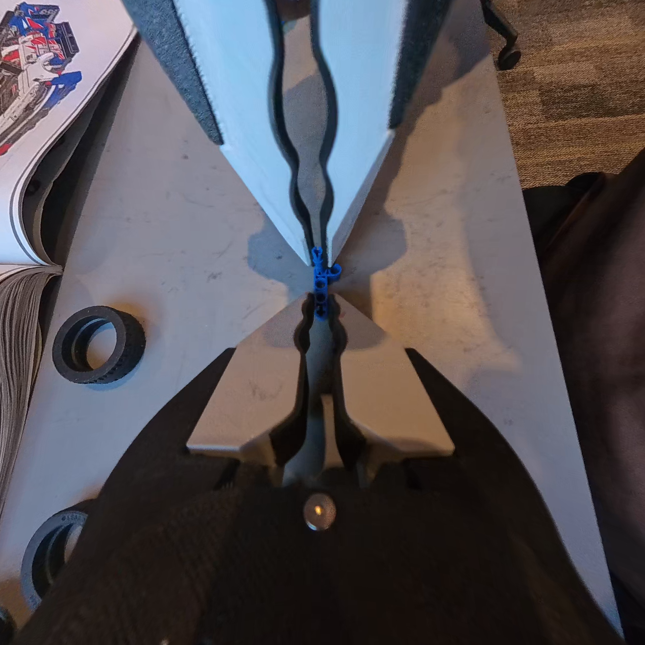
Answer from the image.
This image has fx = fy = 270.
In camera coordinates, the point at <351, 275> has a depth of 6.2 inches.
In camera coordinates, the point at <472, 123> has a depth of 6.8 inches.
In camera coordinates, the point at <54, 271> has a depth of 6.6 inches.
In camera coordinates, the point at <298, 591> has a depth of 1.6 inches.
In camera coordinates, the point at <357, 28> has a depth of 3.0 inches.
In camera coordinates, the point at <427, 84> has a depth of 7.2 inches.
